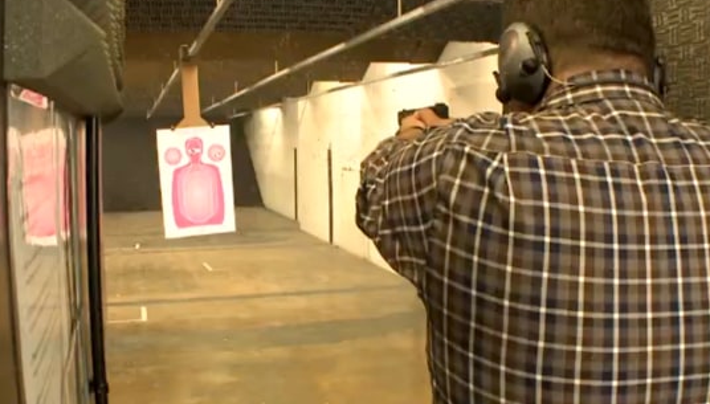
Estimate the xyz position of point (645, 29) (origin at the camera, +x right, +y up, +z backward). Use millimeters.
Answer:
(356, 211, -898)

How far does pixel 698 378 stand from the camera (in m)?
0.83

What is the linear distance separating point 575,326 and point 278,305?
559 centimetres

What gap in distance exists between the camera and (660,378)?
814 millimetres

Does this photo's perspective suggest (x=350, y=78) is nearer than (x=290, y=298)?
No

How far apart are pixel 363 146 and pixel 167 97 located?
367cm

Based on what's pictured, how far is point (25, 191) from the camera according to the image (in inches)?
23.7

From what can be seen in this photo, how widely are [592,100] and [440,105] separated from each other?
396 mm

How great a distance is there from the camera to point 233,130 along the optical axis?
16736mm

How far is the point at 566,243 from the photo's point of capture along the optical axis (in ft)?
2.57

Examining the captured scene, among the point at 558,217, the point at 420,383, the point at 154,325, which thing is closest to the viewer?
the point at 558,217

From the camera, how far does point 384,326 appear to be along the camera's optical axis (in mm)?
5577

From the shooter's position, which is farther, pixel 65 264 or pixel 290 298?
pixel 290 298

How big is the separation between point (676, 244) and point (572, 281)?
0.42 feet

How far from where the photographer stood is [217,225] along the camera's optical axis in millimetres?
3877

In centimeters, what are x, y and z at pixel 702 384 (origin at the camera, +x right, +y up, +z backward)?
(39, -21, -83)

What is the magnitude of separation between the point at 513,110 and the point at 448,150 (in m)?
0.32

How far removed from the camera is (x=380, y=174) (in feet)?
3.10

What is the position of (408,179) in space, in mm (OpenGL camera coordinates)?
(64, 27, -874)

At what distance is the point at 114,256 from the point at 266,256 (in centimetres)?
184

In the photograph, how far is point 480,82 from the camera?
542cm

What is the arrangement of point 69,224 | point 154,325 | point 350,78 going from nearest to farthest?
1. point 69,224
2. point 154,325
3. point 350,78

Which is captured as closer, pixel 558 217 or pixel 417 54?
pixel 558 217
